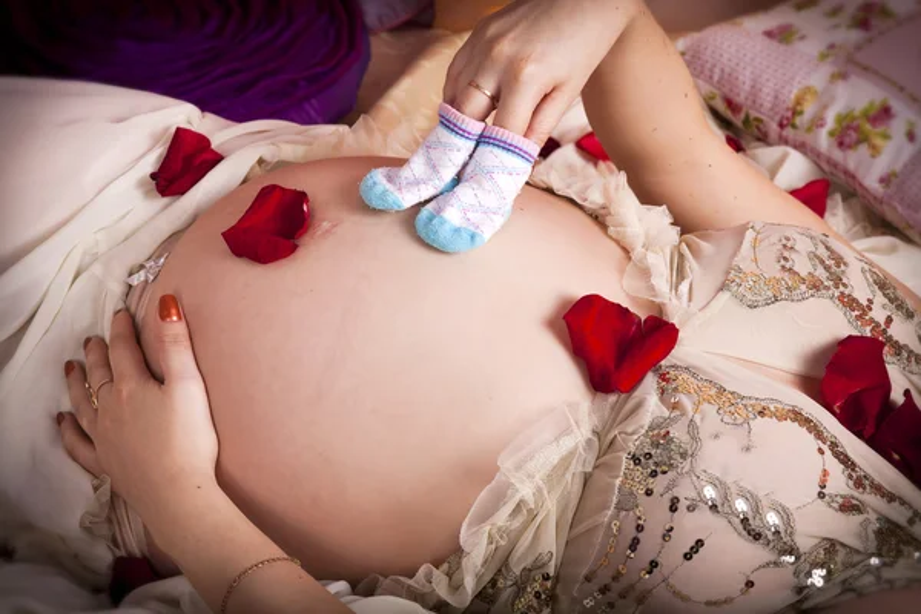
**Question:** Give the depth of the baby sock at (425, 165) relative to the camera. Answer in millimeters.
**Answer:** I'd estimate 753 mm.

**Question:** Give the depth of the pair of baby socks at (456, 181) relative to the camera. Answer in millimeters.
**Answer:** I'd estimate 761 mm.

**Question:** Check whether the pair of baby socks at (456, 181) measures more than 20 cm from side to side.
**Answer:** No

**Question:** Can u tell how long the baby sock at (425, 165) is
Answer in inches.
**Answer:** My estimate is 3.9 in.

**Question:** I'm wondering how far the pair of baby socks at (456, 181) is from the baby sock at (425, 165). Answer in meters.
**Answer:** The distance is about 0.026 m.

